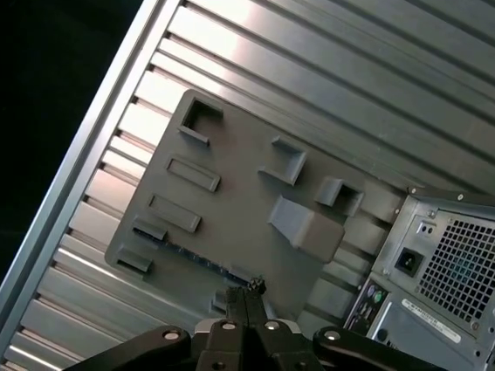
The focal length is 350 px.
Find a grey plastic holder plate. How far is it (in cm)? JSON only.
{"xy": [221, 168], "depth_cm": 36.9}
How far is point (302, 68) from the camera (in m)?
0.377
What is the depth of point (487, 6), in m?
0.376
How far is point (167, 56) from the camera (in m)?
0.378
